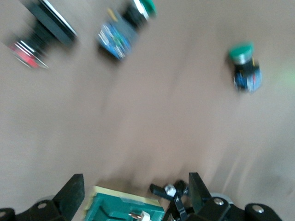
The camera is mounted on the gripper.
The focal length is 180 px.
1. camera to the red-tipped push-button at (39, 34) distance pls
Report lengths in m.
Estimated at 0.181 m.
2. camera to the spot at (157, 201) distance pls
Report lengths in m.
Estimated at 0.308 m.
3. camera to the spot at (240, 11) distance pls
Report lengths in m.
Estimated at 0.294 m.
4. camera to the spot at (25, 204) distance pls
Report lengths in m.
Estimated at 0.230 m.
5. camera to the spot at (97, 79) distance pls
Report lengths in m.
Estimated at 0.230 m.
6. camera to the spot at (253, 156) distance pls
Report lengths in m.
Estimated at 0.392 m.
